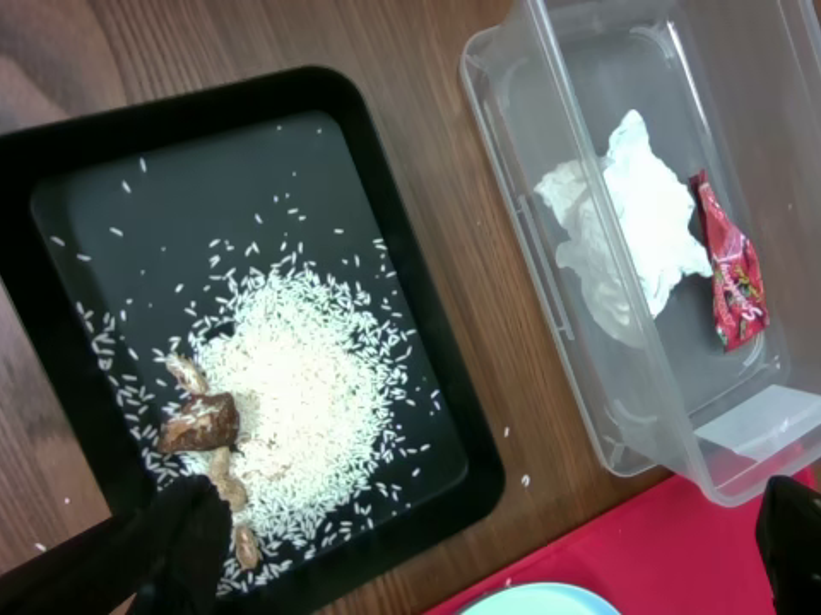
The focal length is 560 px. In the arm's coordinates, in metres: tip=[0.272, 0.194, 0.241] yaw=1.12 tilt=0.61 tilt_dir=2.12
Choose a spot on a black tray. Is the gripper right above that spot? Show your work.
Black tray: pixel (262, 137)
Going straight down, the gripper lands at: (343, 381)
Error right in the picture ≈ -0.050 m
Error up in the picture ≈ 0.142 m
Picture right, in the arm's axes = (cos(yaw), sin(yaw)) = (cos(1.12), sin(1.12)) = (0.436, 0.900)
Picture up, in the arm's axes = (-sin(yaw), cos(yaw)) = (-0.900, 0.436)
Move = error right × picture right + error up × picture up = -0.050 × (0.436, 0.900) + 0.142 × (-0.900, 0.436) = (-0.150, 0.017) m
Target = tip + move = (0.272, 0.194) + (-0.150, 0.017) = (0.122, 0.211) m
Distance to move = √((-0.150)² + 0.017²) = 0.151 m
Lined up (within 0.02 m)? 0.151 ≥ 0.02, so no
